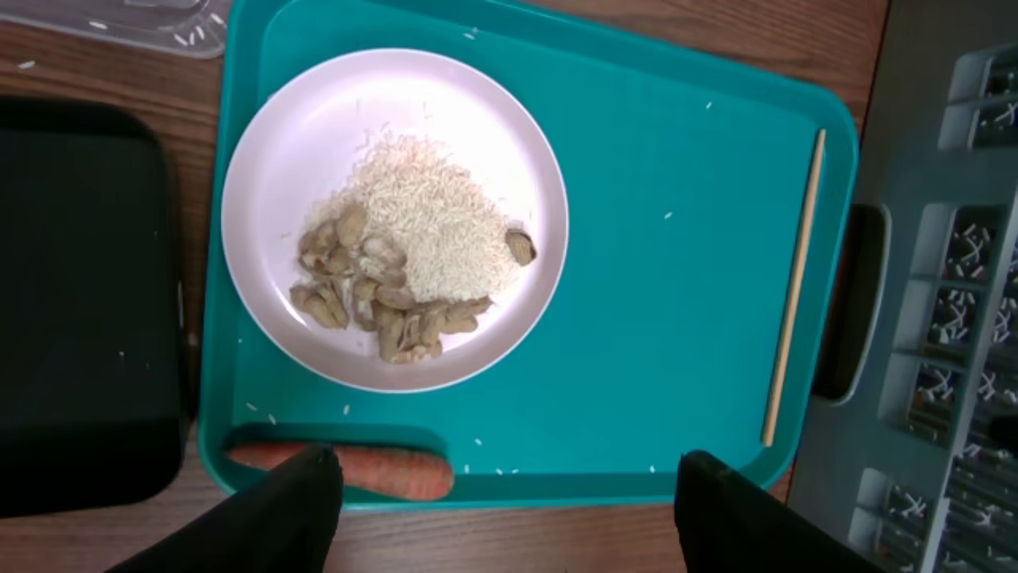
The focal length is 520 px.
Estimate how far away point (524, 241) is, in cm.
31.1
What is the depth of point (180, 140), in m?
0.265
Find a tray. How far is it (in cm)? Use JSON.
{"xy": [630, 384], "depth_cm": 36.0}
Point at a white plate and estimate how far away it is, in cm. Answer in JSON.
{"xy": [398, 93], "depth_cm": 28.2}
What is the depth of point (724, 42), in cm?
34.4
